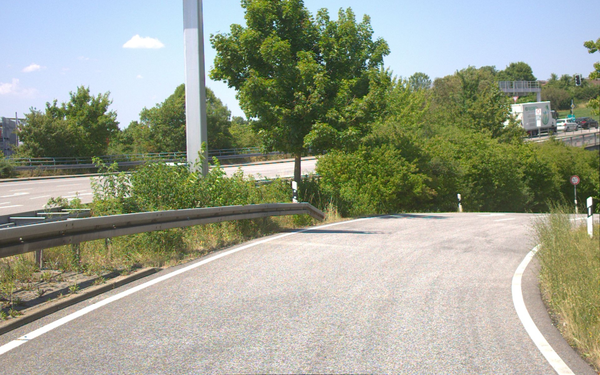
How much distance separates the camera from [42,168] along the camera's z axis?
74.1 m

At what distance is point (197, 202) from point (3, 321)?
11.7 metres

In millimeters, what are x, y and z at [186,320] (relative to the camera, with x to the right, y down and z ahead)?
(-1109, 1348, 10654)

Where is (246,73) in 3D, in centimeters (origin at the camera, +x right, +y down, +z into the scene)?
(-170, -364, 3547)

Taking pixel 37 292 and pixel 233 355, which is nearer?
pixel 233 355

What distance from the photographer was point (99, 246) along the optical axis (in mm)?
15594

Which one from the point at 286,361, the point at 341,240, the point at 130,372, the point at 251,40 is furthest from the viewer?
the point at 251,40

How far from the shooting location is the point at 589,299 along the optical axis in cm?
1118

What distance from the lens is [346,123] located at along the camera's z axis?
33.0m

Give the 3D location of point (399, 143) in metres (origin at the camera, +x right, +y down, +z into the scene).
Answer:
(4.54, -1.80, 47.93)

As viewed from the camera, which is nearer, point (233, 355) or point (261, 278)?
point (233, 355)

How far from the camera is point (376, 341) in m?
9.55

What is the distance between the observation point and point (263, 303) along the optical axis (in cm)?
1207

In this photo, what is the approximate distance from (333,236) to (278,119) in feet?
36.7

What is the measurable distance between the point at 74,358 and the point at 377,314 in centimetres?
390

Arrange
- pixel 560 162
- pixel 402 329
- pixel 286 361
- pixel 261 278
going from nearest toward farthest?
1. pixel 286 361
2. pixel 402 329
3. pixel 261 278
4. pixel 560 162

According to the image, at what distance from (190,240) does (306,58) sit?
17.1 meters

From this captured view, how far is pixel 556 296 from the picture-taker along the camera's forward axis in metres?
13.4

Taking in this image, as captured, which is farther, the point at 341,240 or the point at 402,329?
the point at 341,240

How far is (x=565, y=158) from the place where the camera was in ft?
228

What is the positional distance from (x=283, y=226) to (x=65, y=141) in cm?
5488

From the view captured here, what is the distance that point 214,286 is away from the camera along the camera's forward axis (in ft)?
44.7

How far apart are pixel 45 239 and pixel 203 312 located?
7.16ft
